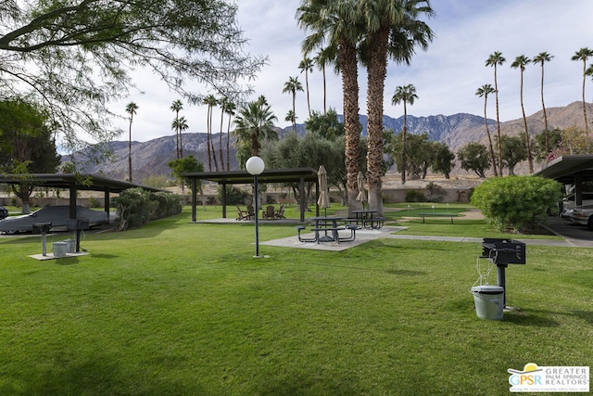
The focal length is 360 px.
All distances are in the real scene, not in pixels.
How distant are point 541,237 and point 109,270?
12.4 meters

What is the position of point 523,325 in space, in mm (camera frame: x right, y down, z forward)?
(2605, 1460, 4125)

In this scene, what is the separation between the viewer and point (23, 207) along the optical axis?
30422mm

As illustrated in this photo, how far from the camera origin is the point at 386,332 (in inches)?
156

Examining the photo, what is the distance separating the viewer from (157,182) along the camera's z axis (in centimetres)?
7456

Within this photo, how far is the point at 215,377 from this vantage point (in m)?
3.08

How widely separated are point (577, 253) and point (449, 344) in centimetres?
717

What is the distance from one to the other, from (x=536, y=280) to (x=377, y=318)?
3.56 m

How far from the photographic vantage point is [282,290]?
5.67 meters

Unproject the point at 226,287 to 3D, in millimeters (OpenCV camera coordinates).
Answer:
(-1162, 1477, 5957)

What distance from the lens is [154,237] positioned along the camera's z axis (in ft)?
44.4

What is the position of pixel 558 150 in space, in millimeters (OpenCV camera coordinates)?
(29875, -5393, 40938)

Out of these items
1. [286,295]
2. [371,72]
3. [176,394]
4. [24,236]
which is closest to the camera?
[176,394]

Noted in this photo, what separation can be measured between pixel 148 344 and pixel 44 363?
0.92 metres

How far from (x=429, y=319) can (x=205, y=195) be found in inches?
1915

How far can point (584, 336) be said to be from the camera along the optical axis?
3775mm

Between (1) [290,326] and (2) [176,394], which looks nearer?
(2) [176,394]

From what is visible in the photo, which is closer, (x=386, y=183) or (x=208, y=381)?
(x=208, y=381)

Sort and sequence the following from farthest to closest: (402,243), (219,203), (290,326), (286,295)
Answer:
1. (219,203)
2. (402,243)
3. (286,295)
4. (290,326)

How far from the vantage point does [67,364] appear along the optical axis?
11.0 ft

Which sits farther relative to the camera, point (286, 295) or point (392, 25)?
point (392, 25)

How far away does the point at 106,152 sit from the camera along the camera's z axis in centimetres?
414

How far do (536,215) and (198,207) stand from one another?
36091 millimetres
